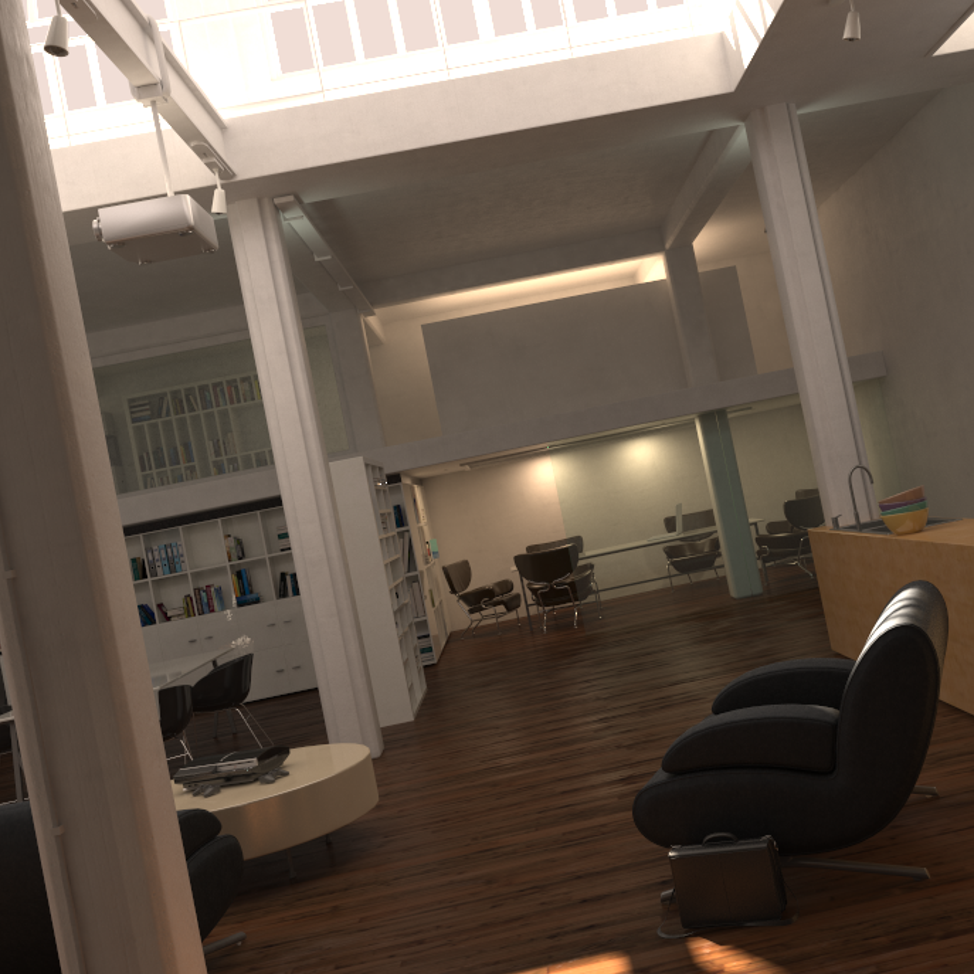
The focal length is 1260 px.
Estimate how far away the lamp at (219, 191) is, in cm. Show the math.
Endpoints: (215, 169), (215, 215)
True size ≈ 35.3 cm
Size in pixels = 215 - 169 = 46 px
Distance = focal length * true size / size in pixels = 1260 * 35.3 / 46 = 966.9 cm
